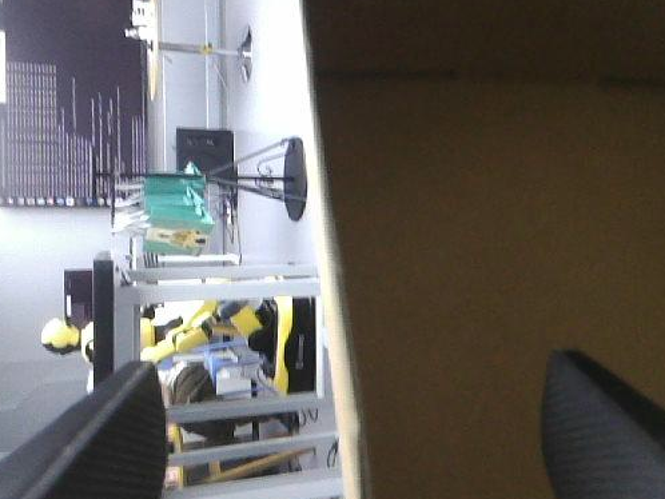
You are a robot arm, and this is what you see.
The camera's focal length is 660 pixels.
In the real scene, the point at (8,292) and the point at (156,215) are separated by 6.6 ft, point to point.
In the real scene, the point at (83,331) and the point at (18,66) are separated by 8.3 ft, point to point.
In the real scene, the point at (207,327) and the point at (195,120) are separated by 7.7 ft, point to point.
